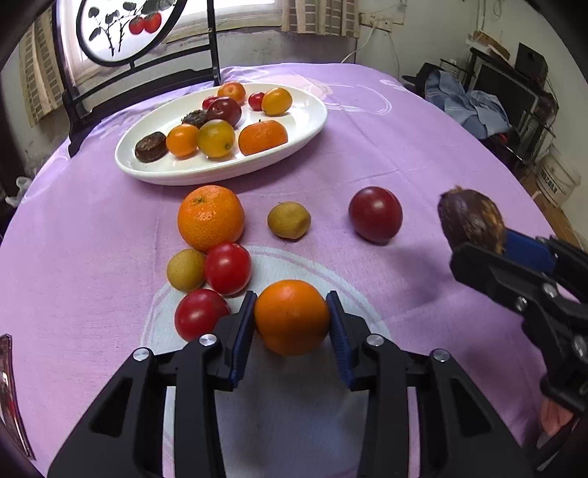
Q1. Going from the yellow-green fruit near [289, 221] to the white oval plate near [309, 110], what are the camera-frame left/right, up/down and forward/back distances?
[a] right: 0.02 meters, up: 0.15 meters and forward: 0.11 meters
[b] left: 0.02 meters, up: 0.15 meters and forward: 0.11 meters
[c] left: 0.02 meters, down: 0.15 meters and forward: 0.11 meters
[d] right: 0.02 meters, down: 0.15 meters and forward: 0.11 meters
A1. a

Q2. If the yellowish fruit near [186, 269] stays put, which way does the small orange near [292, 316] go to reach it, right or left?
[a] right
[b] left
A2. b

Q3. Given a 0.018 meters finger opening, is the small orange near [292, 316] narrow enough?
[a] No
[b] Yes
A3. a

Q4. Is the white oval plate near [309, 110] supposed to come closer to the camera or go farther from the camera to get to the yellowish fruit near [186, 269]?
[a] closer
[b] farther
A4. a

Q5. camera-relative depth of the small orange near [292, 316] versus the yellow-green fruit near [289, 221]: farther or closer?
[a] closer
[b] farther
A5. a

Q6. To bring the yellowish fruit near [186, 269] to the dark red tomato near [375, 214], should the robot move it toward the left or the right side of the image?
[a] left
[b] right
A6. b

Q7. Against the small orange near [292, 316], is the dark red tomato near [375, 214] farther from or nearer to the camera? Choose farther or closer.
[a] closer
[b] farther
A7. b

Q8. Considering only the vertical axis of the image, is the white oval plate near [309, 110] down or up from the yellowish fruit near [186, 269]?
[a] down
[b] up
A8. b

